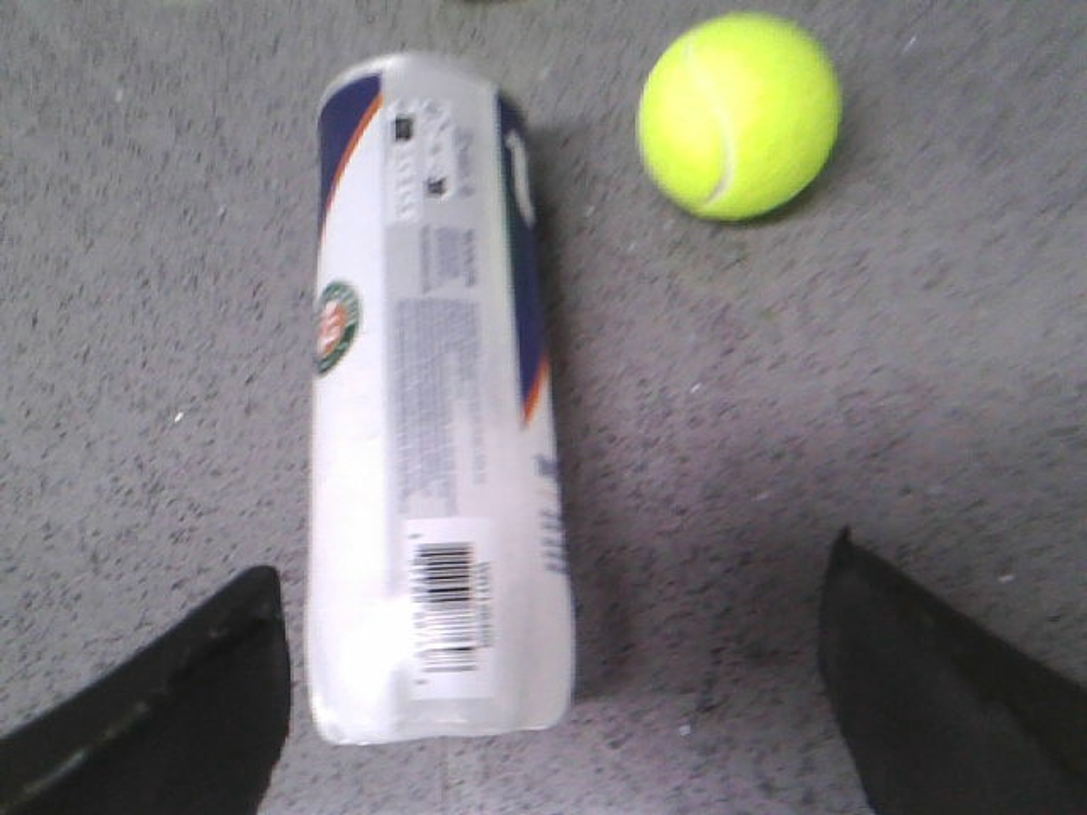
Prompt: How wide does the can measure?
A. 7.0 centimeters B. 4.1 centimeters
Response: A

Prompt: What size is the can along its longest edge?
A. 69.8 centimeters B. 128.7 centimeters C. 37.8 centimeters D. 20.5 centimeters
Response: D

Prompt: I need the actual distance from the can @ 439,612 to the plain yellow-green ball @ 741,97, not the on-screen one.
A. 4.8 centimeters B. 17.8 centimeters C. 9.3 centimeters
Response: B

